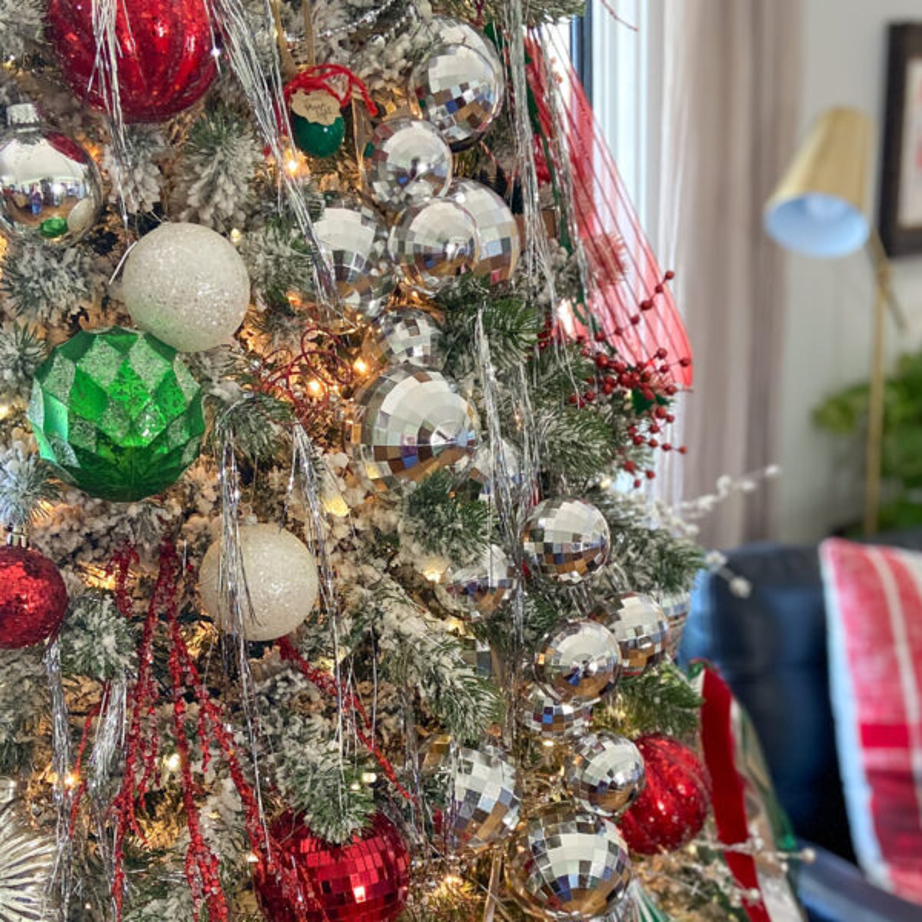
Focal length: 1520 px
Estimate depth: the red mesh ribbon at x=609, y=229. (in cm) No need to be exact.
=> 121 cm
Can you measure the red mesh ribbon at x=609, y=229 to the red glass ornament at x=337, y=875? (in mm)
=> 540 mm
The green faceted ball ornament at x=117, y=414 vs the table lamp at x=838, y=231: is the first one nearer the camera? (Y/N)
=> Y
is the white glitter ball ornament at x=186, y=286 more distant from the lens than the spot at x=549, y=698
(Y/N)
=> N
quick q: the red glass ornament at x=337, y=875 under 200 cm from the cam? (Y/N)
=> Y
